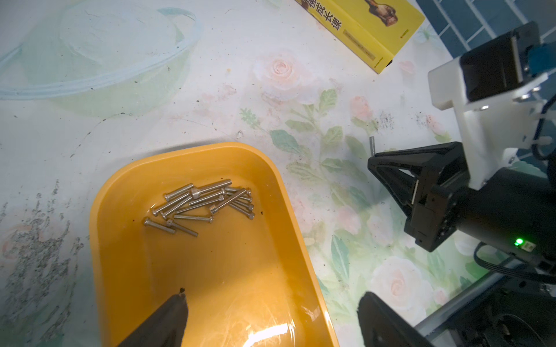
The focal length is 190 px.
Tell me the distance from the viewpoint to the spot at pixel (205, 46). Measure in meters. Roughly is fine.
0.30 meters
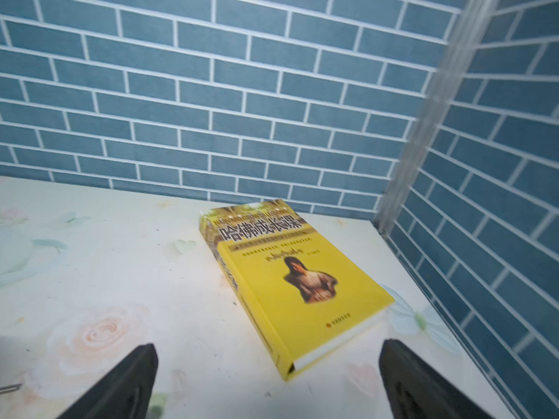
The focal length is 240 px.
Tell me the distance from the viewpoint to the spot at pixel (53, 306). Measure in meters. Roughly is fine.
0.25 meters
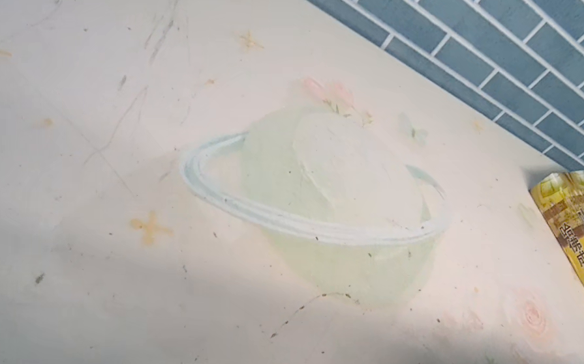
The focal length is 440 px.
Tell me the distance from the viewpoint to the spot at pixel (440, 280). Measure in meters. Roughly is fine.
0.38 meters
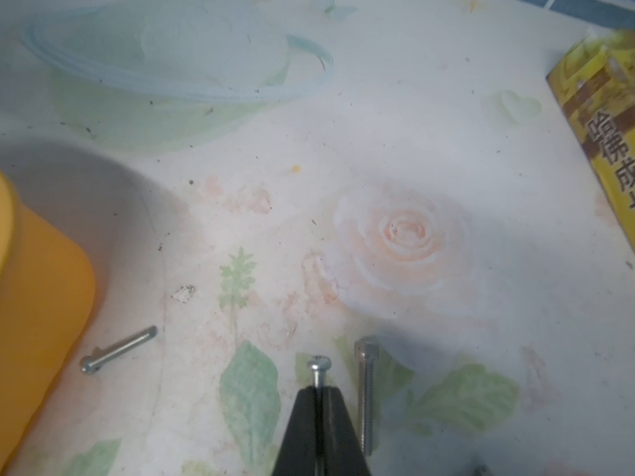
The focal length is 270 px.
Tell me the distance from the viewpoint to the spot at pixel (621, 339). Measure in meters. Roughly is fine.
0.16 meters
